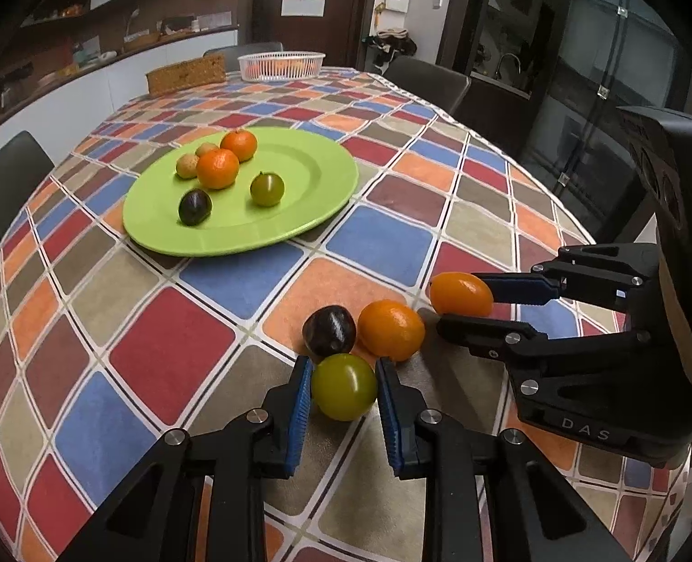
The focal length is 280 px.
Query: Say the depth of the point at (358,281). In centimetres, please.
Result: 18.4cm
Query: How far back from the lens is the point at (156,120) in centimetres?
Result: 40.6cm
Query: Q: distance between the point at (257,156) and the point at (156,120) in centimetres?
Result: 37.5cm
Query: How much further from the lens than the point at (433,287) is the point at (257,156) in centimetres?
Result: 12.3cm
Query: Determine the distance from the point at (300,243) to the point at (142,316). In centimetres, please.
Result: 12.4cm
